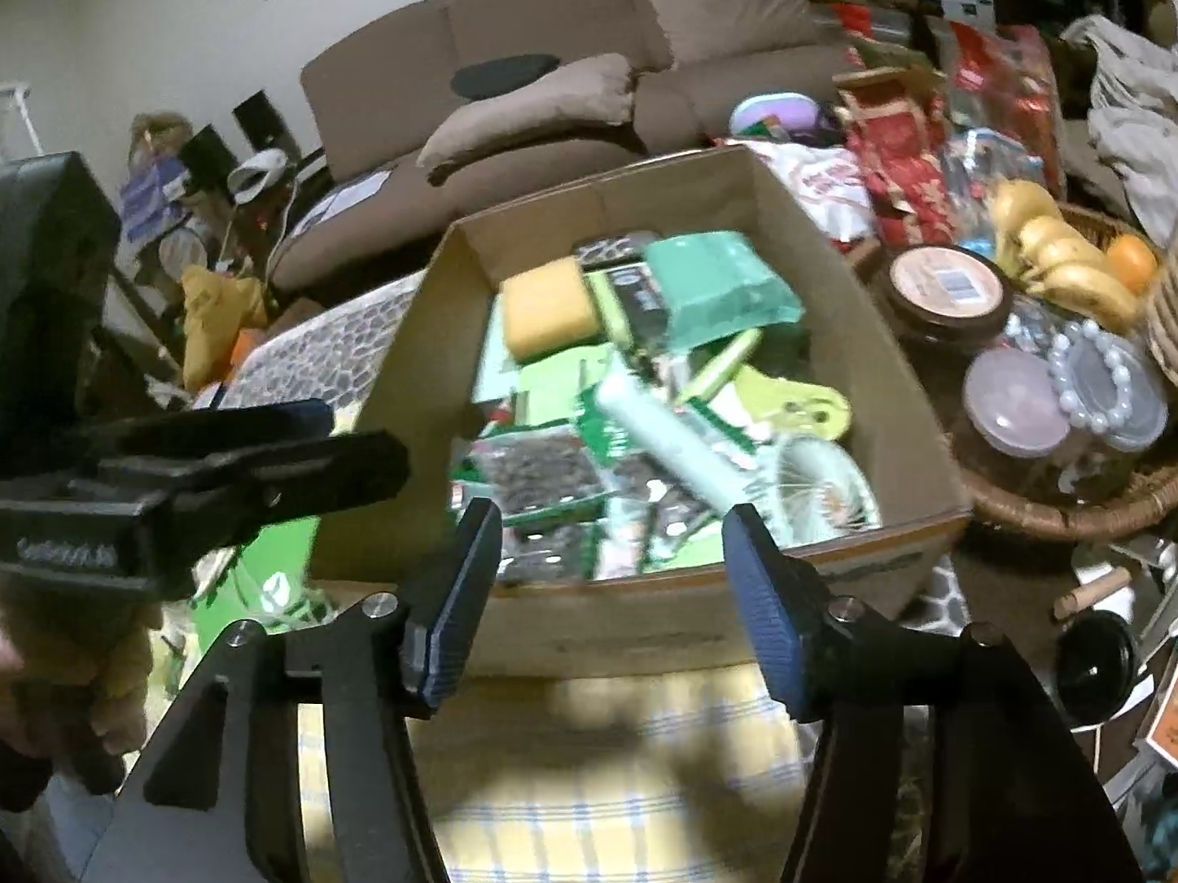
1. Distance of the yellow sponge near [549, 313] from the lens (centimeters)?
38.6 cm
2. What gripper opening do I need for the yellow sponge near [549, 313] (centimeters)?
7.3 cm
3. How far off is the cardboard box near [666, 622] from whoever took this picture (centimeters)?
19.1 cm
